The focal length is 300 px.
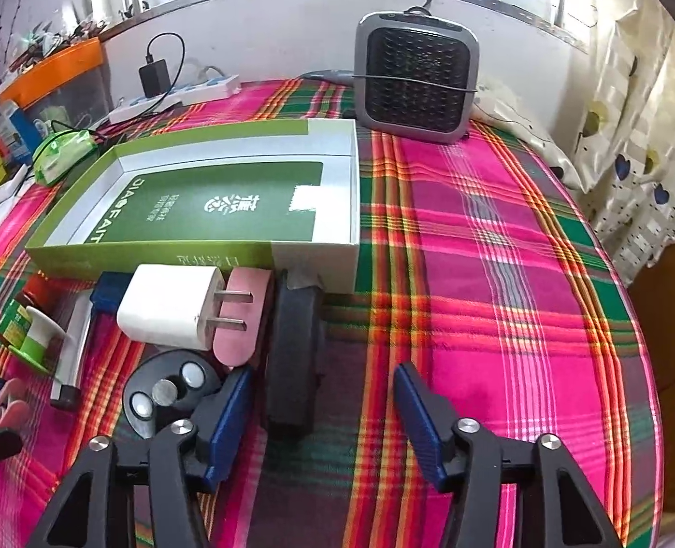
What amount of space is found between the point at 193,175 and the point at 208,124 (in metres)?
0.130

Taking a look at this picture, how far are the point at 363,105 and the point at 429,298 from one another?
0.205 metres

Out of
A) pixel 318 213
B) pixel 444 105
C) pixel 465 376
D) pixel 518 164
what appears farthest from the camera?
pixel 518 164

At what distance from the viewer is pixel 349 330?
13.6 centimetres

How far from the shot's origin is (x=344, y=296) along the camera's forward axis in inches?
5.84

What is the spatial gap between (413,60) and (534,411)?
0.274m

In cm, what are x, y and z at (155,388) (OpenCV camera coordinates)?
(-6.8, 4.2, 9.0)

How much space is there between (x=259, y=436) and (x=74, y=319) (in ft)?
0.430

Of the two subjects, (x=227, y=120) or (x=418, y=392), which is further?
(x=227, y=120)

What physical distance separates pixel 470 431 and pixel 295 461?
0.067 meters

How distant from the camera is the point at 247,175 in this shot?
21.7cm

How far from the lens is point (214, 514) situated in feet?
0.260

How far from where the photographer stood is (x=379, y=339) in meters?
0.133

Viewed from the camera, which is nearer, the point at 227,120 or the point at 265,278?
the point at 265,278

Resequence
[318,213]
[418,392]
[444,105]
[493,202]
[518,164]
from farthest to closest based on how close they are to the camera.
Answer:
[518,164] > [444,105] > [493,202] > [318,213] > [418,392]

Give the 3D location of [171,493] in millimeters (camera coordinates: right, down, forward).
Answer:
(-37, 49, 45)

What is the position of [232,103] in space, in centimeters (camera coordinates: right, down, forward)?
(-14.7, -25.0, 36.1)

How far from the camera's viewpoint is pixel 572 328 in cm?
13.6

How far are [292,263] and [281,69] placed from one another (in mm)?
492

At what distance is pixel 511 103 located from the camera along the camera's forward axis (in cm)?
35.8

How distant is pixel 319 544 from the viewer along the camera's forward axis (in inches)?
2.97

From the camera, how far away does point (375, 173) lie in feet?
0.731

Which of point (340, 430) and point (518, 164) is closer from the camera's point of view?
point (340, 430)
